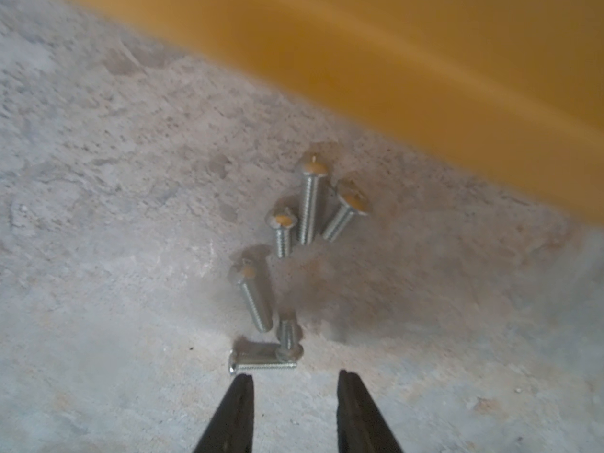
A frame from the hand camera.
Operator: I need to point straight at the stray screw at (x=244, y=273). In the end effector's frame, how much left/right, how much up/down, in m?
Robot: left by 0.017, up by 0.025
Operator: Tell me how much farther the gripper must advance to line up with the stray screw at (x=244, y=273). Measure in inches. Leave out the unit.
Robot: 0.7
